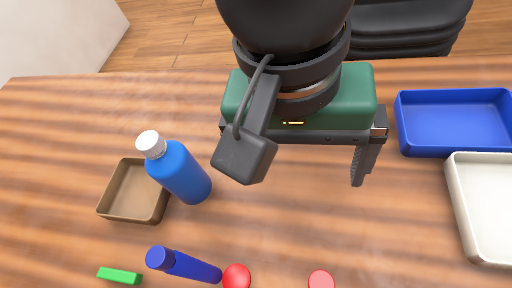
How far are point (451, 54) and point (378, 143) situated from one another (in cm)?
166.2

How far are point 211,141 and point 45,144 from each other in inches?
14.48

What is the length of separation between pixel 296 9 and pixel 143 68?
2.10 meters

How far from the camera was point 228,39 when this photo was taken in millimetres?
1935

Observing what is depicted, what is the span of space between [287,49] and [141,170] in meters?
0.39

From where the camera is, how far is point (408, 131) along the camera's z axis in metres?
0.38

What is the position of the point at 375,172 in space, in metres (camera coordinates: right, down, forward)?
(0.168, 0.040, 0.358)

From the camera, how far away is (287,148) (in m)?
0.41

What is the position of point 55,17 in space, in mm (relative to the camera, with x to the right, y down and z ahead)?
(-1339, -845, 1697)

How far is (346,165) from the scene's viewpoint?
37.2cm

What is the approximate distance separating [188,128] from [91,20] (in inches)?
82.27

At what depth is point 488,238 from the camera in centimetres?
28.8

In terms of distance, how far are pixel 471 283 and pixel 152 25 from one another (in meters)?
2.61

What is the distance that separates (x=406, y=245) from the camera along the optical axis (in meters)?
0.30

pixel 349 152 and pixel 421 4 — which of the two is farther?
pixel 421 4

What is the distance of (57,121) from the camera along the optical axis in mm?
560

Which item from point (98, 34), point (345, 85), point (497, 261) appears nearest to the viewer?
point (345, 85)

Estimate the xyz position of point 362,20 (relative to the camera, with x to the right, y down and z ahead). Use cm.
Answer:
(23.7, -27.5, 56.6)

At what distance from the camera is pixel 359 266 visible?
301mm

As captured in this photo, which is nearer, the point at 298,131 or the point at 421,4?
the point at 298,131

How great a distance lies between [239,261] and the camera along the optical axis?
1.084 ft

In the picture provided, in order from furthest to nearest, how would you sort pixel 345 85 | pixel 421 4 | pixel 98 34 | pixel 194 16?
pixel 194 16 → pixel 98 34 → pixel 421 4 → pixel 345 85

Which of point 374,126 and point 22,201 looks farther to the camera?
point 22,201
